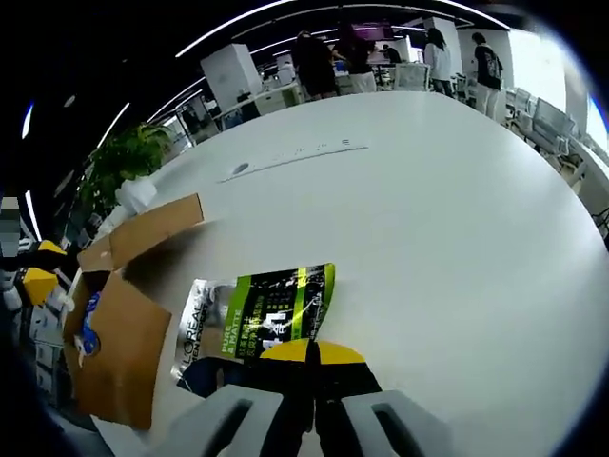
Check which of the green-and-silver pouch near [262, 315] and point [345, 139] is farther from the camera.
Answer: point [345, 139]
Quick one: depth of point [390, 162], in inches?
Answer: about 9.9 inches
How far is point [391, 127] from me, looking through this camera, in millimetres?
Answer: about 337 millimetres
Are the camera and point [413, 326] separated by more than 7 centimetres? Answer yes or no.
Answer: yes
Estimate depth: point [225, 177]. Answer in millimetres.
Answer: about 376 millimetres
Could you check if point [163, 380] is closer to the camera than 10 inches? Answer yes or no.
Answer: yes
